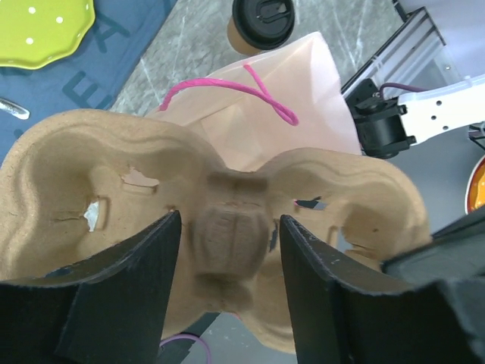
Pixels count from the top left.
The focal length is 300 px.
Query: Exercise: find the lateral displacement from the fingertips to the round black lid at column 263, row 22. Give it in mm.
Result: From here, 30 mm right.
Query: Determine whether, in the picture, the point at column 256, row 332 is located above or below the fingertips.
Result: The point at column 256, row 332 appears below the fingertips in the picture.
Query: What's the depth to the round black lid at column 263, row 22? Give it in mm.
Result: It's roughly 386 mm from the lens.
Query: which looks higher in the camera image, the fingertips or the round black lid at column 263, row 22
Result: The round black lid at column 263, row 22 is higher in the camera image.
